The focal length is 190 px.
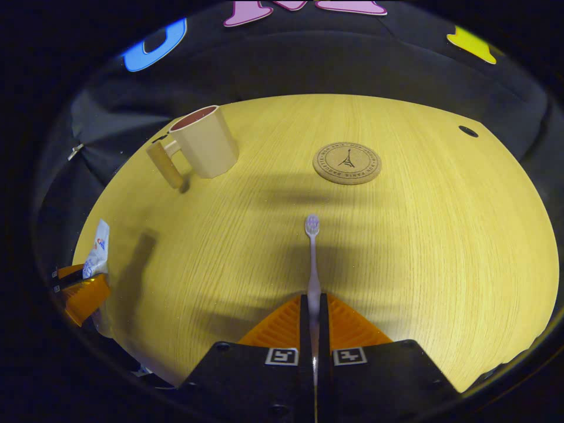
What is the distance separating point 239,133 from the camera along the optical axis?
0.332 m

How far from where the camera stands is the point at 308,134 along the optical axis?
282 mm

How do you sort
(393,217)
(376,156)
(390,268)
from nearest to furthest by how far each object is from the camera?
(390,268) < (393,217) < (376,156)

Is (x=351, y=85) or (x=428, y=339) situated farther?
(x=351, y=85)

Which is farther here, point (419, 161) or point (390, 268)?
point (419, 161)

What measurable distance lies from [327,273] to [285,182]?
0.127 meters

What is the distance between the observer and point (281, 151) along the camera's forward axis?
0.866 feet

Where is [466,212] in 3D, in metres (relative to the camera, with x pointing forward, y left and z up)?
(0.143, -0.215, 0.001)

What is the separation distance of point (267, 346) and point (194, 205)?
0.212 m

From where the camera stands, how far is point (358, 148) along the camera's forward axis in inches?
9.27

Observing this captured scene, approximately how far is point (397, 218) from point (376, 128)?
20.7cm

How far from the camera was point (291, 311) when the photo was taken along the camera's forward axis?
110 millimetres

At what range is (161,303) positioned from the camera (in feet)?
0.518

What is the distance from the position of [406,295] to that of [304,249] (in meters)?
0.103

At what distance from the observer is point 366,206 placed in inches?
7.10

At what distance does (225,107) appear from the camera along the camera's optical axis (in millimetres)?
479

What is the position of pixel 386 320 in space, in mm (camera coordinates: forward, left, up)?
(110, -80, -99)

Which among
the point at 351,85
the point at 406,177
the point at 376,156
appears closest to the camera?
the point at 406,177

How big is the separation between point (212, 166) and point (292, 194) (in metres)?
0.121

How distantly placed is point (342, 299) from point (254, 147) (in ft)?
0.875

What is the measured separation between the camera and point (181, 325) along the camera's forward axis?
0.140m

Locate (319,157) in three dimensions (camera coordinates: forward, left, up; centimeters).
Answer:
(23.6, -4.8, 8.1)

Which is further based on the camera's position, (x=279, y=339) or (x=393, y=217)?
(x=393, y=217)
